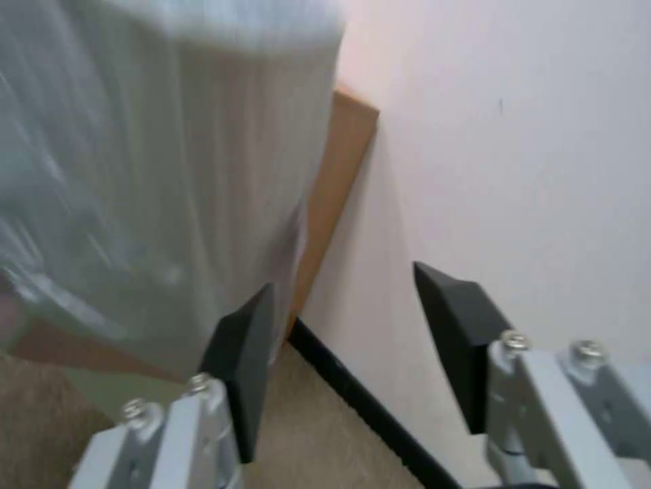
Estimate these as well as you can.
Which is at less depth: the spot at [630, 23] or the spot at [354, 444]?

spot at [630, 23]

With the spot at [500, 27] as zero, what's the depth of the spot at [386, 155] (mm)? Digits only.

106

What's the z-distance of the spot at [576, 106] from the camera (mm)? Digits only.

498

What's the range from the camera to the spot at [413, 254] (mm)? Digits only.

633

